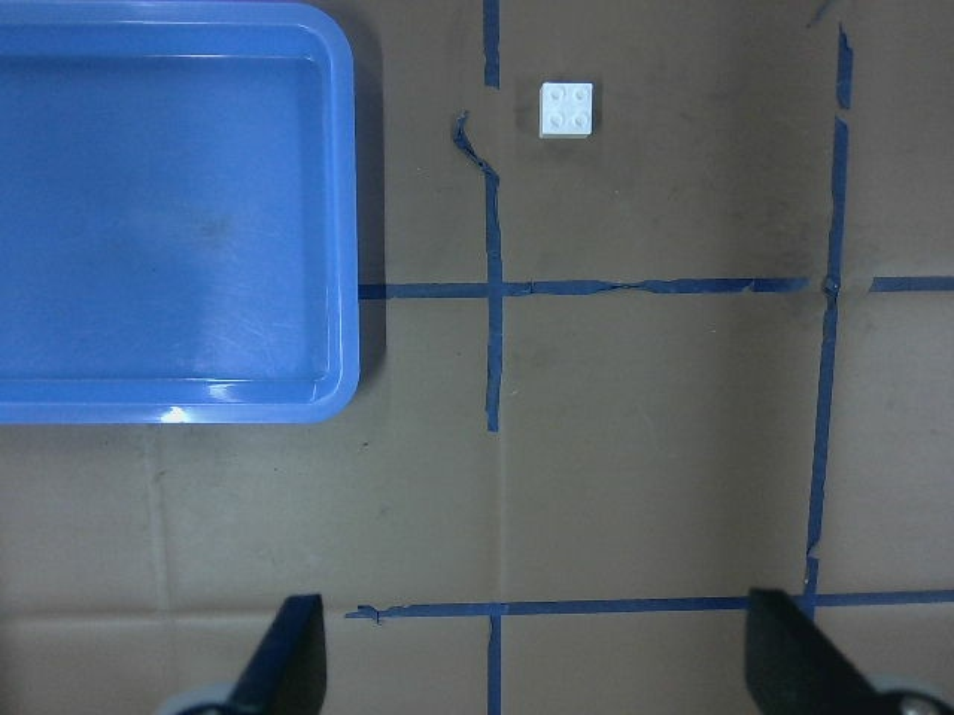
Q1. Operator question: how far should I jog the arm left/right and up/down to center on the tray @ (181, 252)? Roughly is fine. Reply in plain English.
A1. Roughly 22 cm to the left and 9 cm up.

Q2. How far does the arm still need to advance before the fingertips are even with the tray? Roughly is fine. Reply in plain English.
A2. Roughly 32 cm.

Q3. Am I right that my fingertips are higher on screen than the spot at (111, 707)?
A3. Yes.

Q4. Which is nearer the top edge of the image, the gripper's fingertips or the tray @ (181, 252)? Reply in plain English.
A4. The tray @ (181, 252) is closer to the top edge than the gripper's fingertips.

